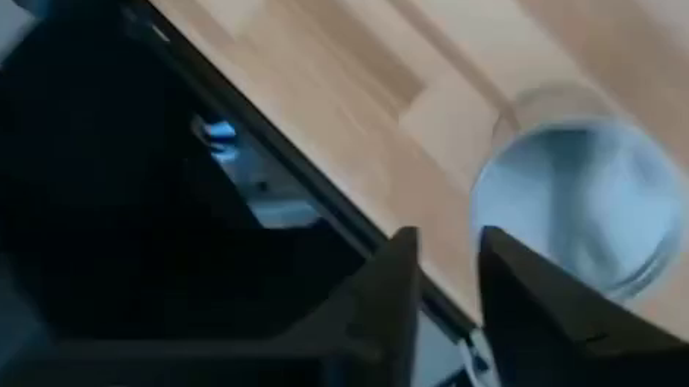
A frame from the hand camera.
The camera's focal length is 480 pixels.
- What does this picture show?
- A blurry, tilted view shows dark gripper fingers near a round, bluish-white container on a light wooden surface, with a dark area beyond the surface's black edge.
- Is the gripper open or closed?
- Open, with a gap between the fingers
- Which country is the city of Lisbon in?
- Portugal
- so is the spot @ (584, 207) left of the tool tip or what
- no
